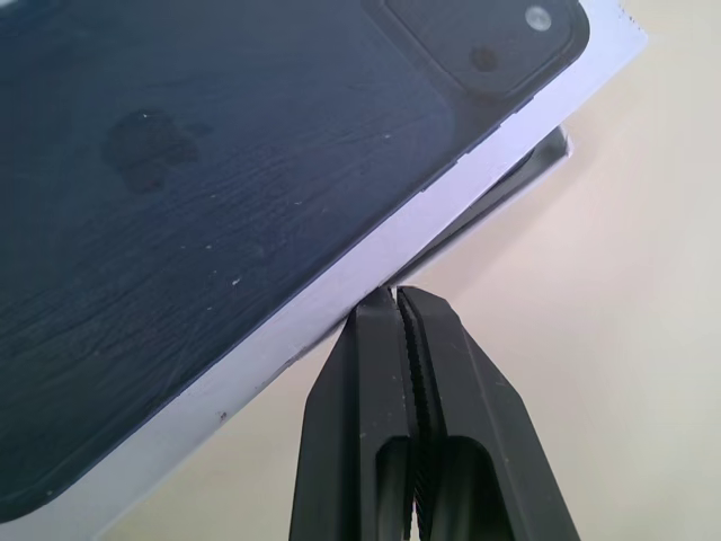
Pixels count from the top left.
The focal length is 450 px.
The estimated depth of the spot at pixel <293, 76> from the camera is 9.7 centimeters.
The estimated depth of the spot at pixel <132, 224> from the camera is 8.6 centimeters.
The estimated depth of the spot at pixel <250, 200> from the camera is 9.1 centimeters.
